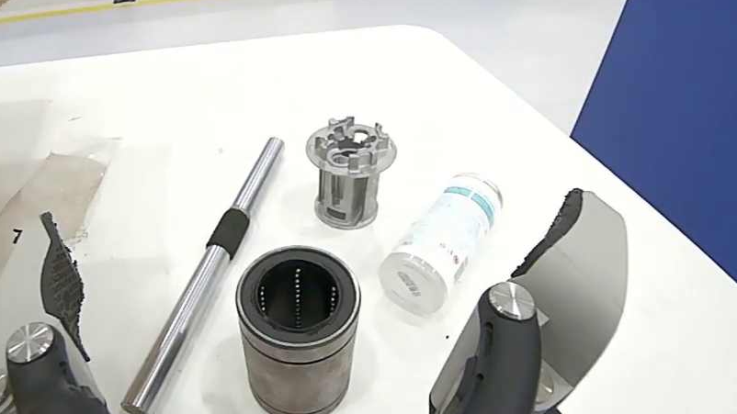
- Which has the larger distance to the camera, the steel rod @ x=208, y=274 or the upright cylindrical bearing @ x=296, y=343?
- the steel rod
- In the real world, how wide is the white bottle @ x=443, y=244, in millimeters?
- 37 mm
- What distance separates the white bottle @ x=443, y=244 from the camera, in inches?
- 9.1 in
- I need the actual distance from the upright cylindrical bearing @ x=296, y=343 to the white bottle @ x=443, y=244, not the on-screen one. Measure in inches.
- 4.2 in
